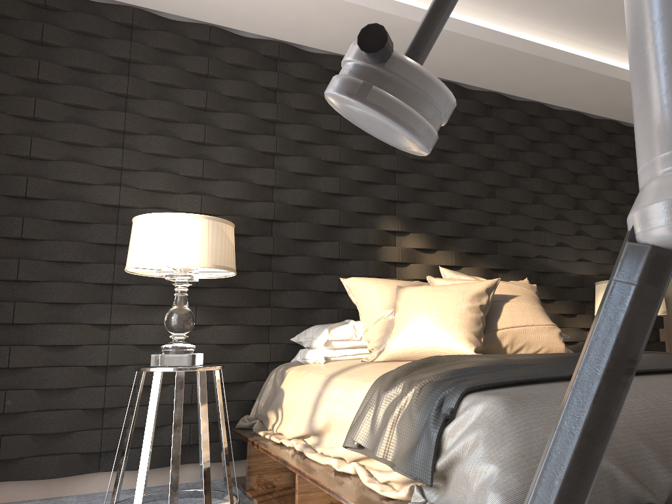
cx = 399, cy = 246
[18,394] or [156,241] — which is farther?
[18,394]

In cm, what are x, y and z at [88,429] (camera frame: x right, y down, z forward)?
(-148, 87, 274)

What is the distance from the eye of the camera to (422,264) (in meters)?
3.69

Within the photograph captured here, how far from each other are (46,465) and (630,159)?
14.6ft

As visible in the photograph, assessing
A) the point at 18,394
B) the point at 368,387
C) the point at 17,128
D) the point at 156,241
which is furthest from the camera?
the point at 17,128

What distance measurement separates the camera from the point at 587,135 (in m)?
4.60

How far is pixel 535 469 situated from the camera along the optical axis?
1.24 metres

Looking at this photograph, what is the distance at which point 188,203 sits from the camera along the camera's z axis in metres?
3.09

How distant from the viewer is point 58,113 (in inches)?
113

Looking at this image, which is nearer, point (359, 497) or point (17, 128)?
point (359, 497)

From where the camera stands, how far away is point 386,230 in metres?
3.63

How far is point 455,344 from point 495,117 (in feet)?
7.58

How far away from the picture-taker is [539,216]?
4217 millimetres

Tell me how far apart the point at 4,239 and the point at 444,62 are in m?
2.66

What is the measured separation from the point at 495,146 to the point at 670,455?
2.99 m

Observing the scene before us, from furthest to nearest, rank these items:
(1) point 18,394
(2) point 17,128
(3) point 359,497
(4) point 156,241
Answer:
(2) point 17,128 → (1) point 18,394 → (4) point 156,241 → (3) point 359,497

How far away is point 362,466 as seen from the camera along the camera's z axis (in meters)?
1.85

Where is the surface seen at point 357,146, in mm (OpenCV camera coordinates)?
(-264, -625, 3621)

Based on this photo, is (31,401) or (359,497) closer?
(359,497)

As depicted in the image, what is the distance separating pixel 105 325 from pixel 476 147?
8.50 feet

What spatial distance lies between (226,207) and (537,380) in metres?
2.17

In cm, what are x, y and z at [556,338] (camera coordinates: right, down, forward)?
(74, 44, 272)

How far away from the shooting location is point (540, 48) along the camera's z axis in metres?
3.71
